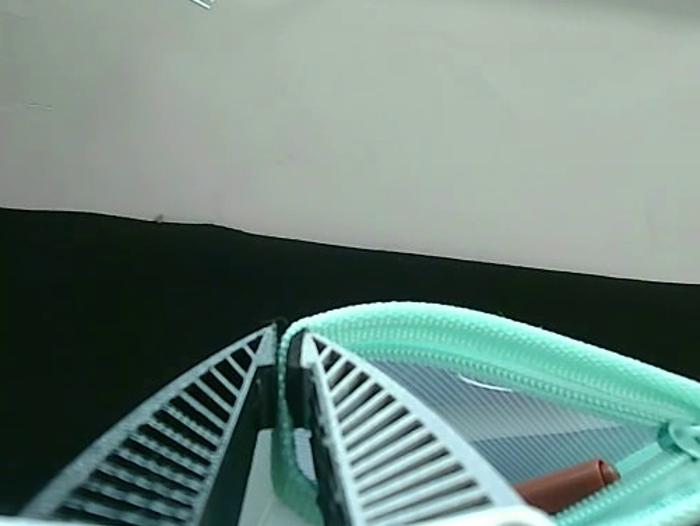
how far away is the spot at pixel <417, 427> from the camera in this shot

About 4in.

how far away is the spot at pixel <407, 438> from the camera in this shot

About 4in.

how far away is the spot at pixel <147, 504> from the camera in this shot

About 3in.

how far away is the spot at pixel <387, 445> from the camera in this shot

About 4in.

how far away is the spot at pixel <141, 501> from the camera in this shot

About 3in.

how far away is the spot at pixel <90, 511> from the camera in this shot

About 3in.

